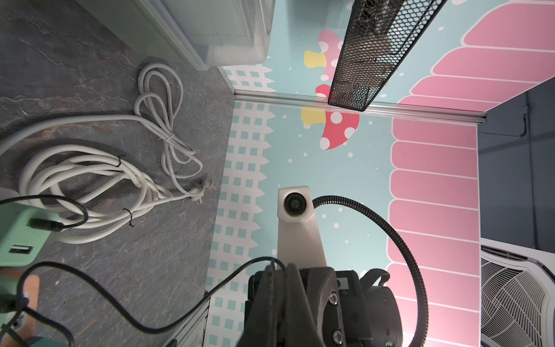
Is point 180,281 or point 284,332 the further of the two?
point 180,281

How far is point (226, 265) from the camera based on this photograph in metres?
0.733

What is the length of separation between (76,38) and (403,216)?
888 millimetres

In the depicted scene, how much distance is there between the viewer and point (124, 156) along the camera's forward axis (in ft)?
0.953

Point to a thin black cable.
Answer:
[261, 259]

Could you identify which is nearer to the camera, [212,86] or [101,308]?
[101,308]

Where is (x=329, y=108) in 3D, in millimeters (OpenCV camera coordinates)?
(199, -225, 781)

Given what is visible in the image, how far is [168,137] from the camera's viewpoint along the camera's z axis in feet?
1.194

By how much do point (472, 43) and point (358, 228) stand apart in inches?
22.40

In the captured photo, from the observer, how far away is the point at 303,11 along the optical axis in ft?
1.438

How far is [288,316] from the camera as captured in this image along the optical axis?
0.065 m

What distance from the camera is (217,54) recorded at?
0.934 ft

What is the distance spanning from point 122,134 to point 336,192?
64.8cm

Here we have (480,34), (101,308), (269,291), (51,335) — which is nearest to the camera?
(269,291)

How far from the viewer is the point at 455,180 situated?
704mm

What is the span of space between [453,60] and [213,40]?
24.39 inches

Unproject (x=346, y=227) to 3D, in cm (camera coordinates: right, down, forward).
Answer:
(24.2, 20.3, 70.9)

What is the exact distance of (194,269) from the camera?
58.1 cm
